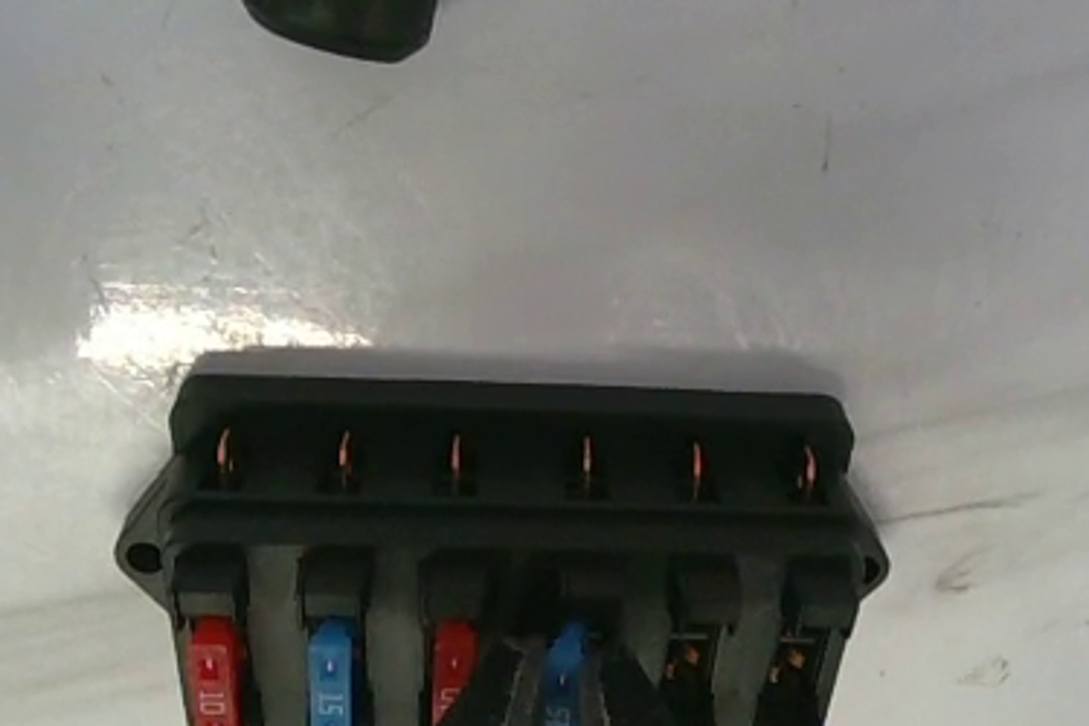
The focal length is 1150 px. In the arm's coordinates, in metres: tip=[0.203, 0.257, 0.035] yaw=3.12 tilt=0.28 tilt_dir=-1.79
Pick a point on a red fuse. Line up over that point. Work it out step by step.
Red fuse: at (213, 657)
Going straight down, the gripper lands at: (531, 523)
Gap right in the image ≈ -0.040 m
Gap up in the image ≈ 0.005 m (as if seen from straight overhead; perspective puts the point's pixel below the landing spot)
Image right, in the arm's axes = (cos(yaw), sin(yaw)) = (cos(3.12), sin(3.12)) = (-1.000, 0.022)
Image up, in the arm's axes = (-sin(yaw), cos(yaw)) = (-0.022, -1.000)
Move = gap right × image right + gap up × image up = -0.040 × (-1.000, 0.022) + 0.005 × (-0.022, -1.000) = (0.040, -0.006) m
Target = tip + move = (0.203, 0.257) + (0.040, -0.006) = (0.243, 0.251) m
Distance to move = √(0.040² + (-0.006)²) = 0.040 m
Already lined up (within 0.02 m)? 0.040 ≥ 0.02, so no
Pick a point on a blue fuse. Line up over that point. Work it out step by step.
Blue fuse: at (335, 637)
Going straight down, the gripper lands at: (531, 523)
Gap right in the image ≈ -0.025 m
Gap up in the image ≈ 0.006 m (as if seen from straight overhead; perspective puts the point's pixel below the landing spot)
Image right, in the arm's axes = (cos(yaw), sin(yaw)) = (cos(3.12), sin(3.12)) = (-1.000, 0.022)
Image up, in the arm's axes = (-sin(yaw), cos(yaw)) = (-0.022, -1.000)
Move = gap right × image right + gap up × image up = -0.025 × (-1.000, 0.022) + 0.006 × (-0.022, -1.000) = (0.025, -0.007) m
Target = tip + move = (0.203, 0.257) + (0.025, -0.007) = (0.228, 0.250) m
Distance to move = √(0.025² + (-0.007)²) = 0.026 m
Already lined up (within 0.02 m)? 0.026 ≥ 0.02, so no
